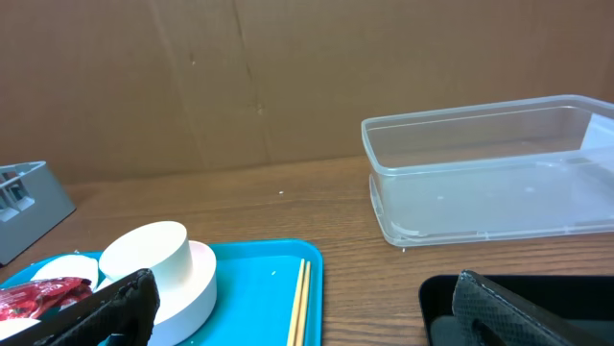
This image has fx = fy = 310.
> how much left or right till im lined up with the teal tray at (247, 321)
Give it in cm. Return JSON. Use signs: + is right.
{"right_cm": -5.6}
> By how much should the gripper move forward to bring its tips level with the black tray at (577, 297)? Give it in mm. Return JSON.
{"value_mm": 113}
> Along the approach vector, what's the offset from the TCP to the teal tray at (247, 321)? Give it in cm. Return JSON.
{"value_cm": 14.4}
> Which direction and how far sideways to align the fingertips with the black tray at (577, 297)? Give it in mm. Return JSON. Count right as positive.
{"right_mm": 218}
